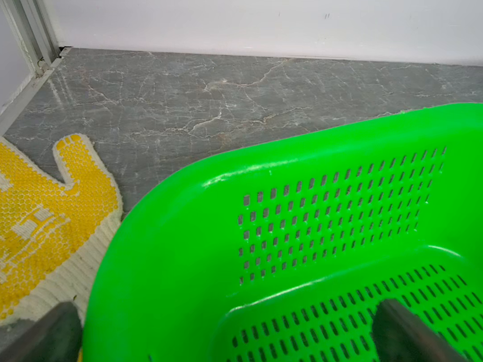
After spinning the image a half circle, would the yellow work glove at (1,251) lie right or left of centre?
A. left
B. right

B.

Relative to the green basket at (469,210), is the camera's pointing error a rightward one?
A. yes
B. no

B.

